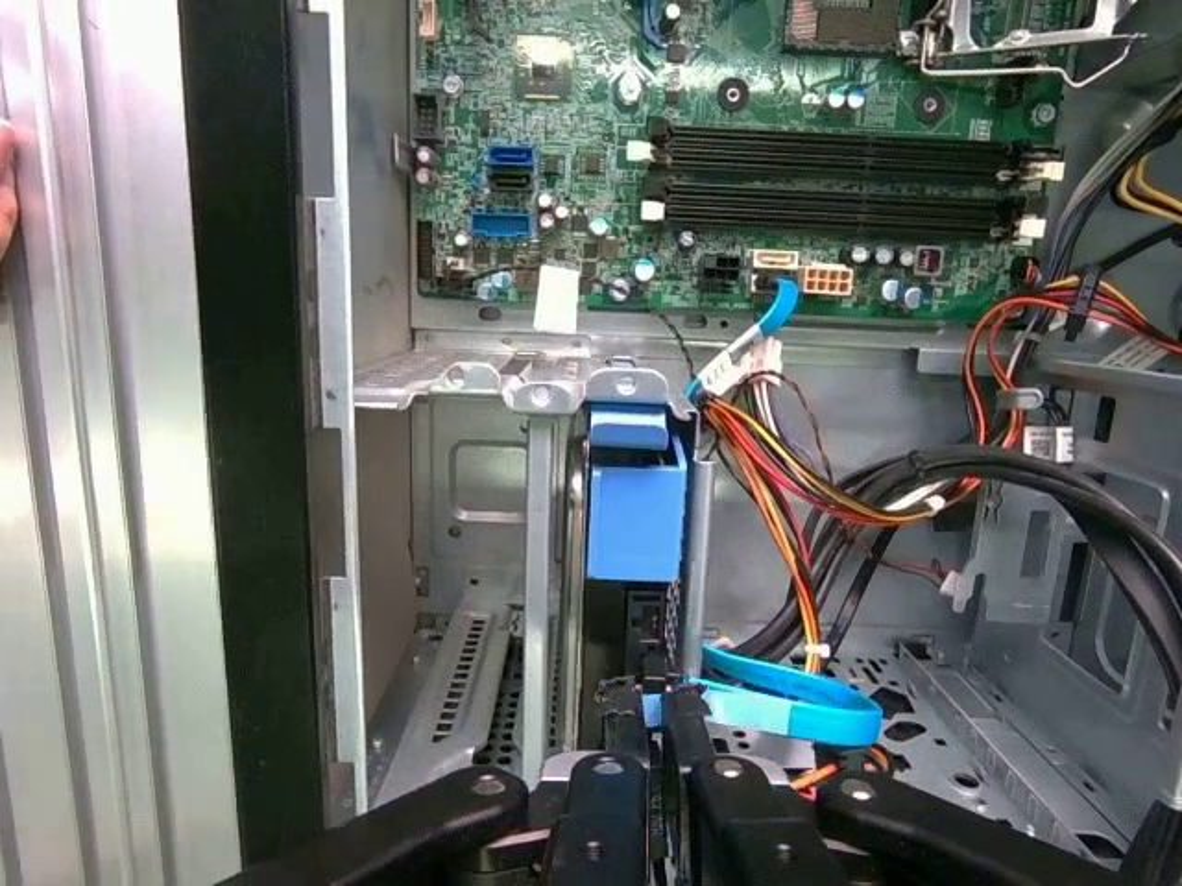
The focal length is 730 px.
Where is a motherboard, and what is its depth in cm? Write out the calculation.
Pixel: (687, 155)
Endpoints: (414, 160), (1061, 160)
Apparent size = 1061 - 414 = 647 px
True size: about 24.2 cm
Depth = focal length * true size / apparent size = 730 * 24.2 / 647 = 27.3 cm
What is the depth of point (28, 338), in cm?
31.1
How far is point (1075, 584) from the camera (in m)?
0.323
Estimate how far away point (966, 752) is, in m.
0.264
